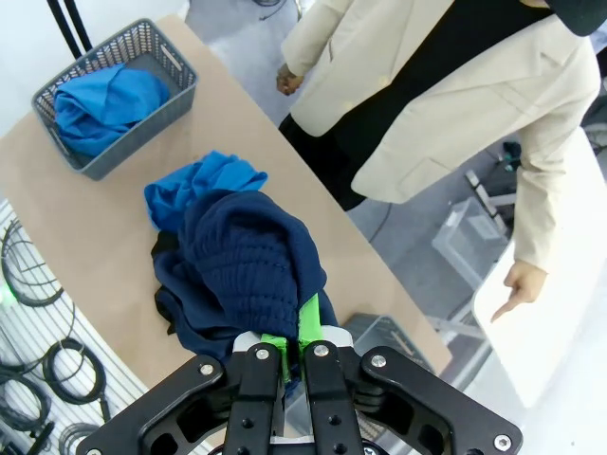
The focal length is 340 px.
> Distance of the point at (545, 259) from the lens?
22.4 in.
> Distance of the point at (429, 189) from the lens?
77.8 in.
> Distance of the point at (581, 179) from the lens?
46.3 in.
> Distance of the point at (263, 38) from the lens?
67.9 in.
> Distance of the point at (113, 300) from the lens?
25.2 in.
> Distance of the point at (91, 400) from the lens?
27.7 in.
